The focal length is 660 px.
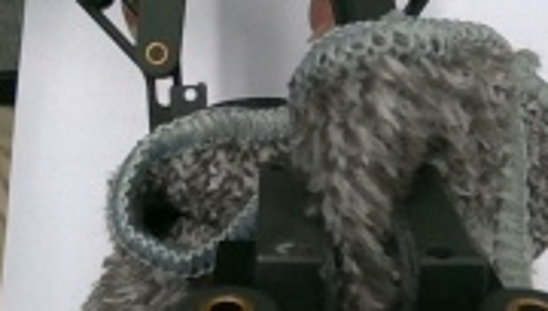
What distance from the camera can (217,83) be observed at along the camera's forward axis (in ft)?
0.96

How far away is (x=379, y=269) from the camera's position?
0.08 meters

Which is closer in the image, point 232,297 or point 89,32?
point 232,297

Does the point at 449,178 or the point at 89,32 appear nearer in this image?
the point at 449,178

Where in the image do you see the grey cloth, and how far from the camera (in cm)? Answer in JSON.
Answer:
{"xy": [391, 123], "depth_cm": 8.5}

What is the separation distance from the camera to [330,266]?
0.08m

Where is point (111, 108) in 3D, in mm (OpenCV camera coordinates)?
(-70, -20, 284)

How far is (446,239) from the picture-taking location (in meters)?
0.08

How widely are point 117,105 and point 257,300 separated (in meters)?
0.23

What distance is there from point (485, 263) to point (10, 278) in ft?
0.72

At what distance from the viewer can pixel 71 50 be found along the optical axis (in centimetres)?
29.4

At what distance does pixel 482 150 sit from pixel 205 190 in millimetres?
54

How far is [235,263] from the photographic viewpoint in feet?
0.29

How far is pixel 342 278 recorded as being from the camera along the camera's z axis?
3.17 inches

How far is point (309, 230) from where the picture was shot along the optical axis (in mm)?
81

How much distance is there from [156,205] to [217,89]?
0.16 meters

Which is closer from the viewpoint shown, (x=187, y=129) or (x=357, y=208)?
(x=357, y=208)

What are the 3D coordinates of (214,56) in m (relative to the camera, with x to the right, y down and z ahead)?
(-0.027, -0.045, 0.298)
